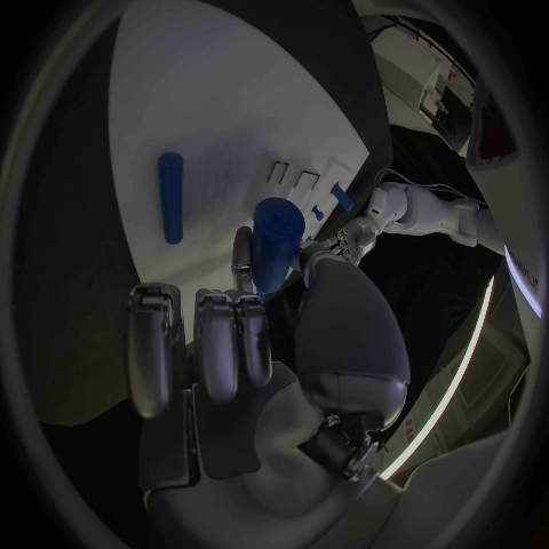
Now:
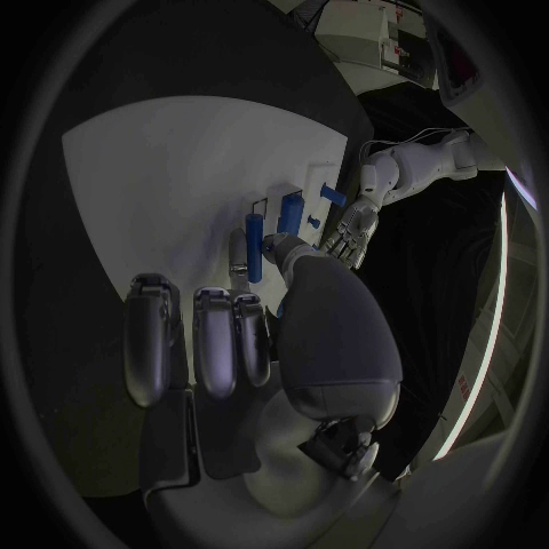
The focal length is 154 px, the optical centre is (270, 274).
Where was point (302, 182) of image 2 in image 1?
[320, 170]
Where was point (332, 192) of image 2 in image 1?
[341, 194]
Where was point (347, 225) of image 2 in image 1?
[346, 235]
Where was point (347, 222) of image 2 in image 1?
[347, 231]
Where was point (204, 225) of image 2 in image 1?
[224, 158]
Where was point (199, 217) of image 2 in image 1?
[222, 147]
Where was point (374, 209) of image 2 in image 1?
[375, 231]
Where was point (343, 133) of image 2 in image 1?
[368, 147]
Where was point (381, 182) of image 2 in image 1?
[388, 210]
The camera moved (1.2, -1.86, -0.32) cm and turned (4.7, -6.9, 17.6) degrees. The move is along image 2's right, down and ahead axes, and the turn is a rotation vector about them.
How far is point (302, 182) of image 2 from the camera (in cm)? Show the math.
Match in image 1: (320, 170)
Lens distortion: too large to triangulate
Depth ≈ 19.6 cm
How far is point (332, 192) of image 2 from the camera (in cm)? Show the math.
Match in image 1: (341, 194)
Lens distortion: too large to triangulate
Depth ≈ 23.5 cm
